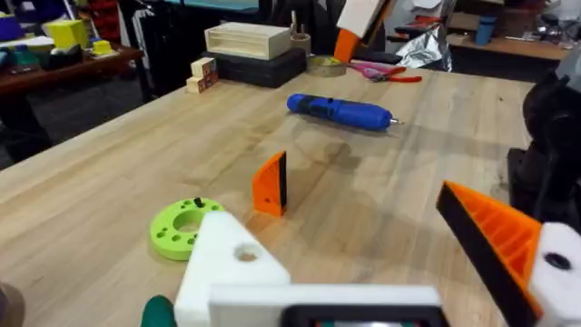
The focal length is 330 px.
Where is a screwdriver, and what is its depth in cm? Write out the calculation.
Position in the image: (359, 114)
Endpoints: (288, 99), (399, 123)
Size in pixels = √((399 − 288)² + (123 − 99)²) = 114 px
Actual size ≈ 21.8 cm
Depth = focal length × actual size ÷ size in pixels = 330 × 21.8 ÷ 114 = 63.1 cm
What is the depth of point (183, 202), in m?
0.413
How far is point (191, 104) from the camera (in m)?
0.718
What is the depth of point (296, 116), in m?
0.664
